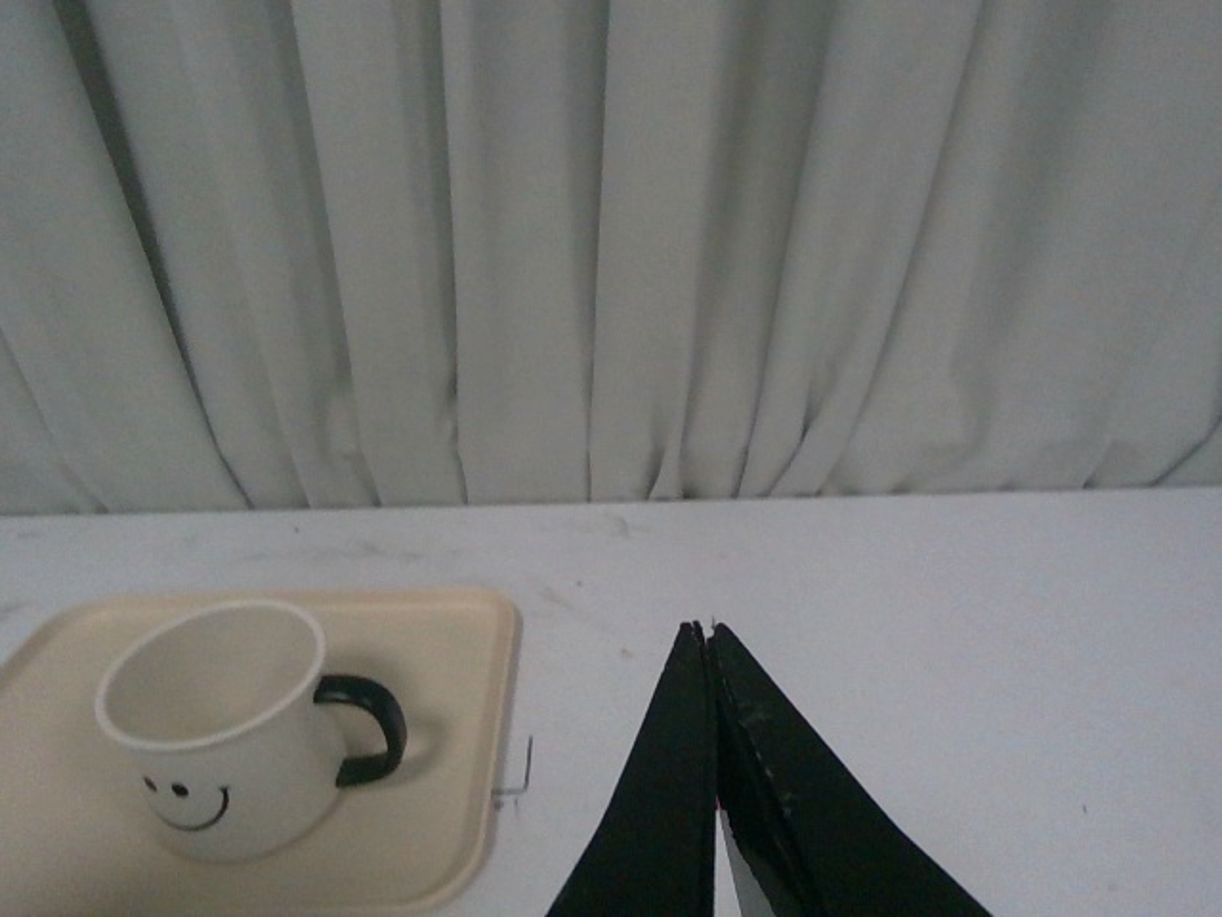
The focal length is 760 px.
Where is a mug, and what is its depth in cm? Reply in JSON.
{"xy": [214, 702], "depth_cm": 37.3}
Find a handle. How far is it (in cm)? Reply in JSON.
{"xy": [337, 688], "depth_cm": 33.7}
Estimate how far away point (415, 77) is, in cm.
42.5
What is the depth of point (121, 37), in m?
0.419
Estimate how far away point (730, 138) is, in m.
0.462
